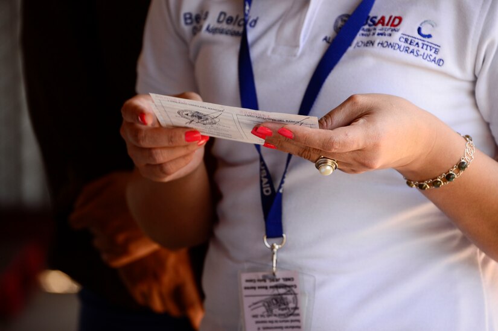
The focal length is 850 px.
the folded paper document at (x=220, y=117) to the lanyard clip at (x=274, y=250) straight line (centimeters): 16.6
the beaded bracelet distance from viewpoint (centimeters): 74.8
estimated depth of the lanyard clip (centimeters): 81.0
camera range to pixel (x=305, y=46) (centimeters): 81.4
